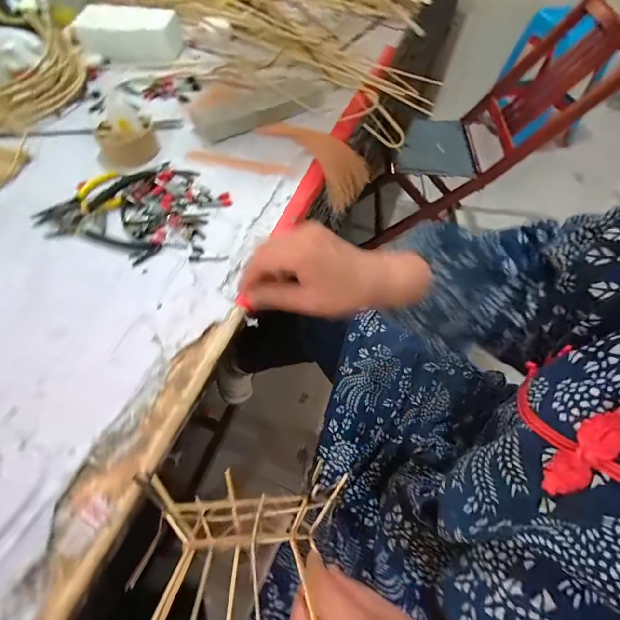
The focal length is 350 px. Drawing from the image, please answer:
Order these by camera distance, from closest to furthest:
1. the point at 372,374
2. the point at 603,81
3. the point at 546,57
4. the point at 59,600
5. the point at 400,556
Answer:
the point at 59,600 < the point at 400,556 < the point at 372,374 < the point at 603,81 < the point at 546,57

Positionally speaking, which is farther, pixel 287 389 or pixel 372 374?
pixel 287 389

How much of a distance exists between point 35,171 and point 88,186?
11.7 cm

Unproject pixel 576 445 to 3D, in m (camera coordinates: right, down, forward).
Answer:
(0.158, 0.080, 0.207)

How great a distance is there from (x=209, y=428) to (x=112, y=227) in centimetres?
64.9

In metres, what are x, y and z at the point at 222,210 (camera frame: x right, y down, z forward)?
(-0.120, -0.137, 0.483)

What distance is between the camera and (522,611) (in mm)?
203

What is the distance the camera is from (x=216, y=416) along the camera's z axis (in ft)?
3.101

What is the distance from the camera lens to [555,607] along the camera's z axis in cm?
19.5

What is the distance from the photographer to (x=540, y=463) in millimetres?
228

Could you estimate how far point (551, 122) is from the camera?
3.215ft

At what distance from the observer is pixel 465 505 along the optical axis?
276mm

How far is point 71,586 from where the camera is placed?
0.262 meters

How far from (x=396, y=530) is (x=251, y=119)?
0.619m

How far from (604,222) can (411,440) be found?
1.029 ft

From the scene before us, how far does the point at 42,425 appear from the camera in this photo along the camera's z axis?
0.325m

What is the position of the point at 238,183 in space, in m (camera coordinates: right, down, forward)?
(-0.105, -0.185, 0.514)

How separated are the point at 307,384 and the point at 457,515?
798 millimetres

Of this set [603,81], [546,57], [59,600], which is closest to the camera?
[59,600]

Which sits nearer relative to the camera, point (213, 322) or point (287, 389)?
point (213, 322)

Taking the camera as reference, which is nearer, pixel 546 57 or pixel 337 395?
pixel 337 395

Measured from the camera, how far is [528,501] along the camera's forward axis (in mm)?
231

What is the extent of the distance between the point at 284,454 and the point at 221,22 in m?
1.115
